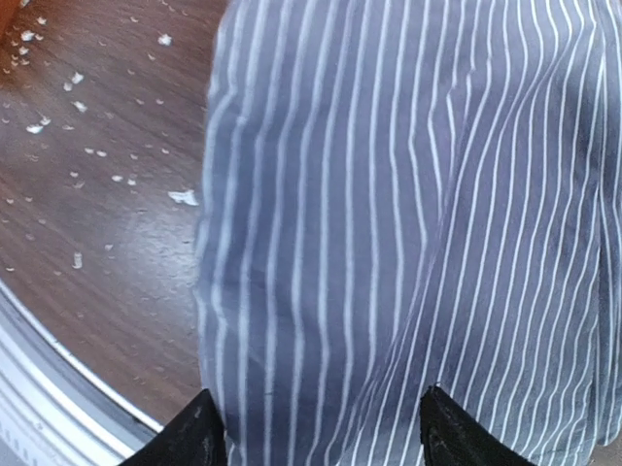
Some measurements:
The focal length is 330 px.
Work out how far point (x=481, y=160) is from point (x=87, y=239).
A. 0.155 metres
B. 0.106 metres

A. 0.155 metres

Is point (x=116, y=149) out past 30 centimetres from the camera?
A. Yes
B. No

B. No

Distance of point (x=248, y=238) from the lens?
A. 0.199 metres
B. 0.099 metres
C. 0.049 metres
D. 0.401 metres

B. 0.099 metres

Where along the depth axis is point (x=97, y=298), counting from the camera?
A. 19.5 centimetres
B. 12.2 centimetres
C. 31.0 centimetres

B. 12.2 centimetres

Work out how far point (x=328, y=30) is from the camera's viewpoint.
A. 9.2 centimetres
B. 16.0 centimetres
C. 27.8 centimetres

A. 9.2 centimetres

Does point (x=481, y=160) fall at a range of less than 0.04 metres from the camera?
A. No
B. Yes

A. No

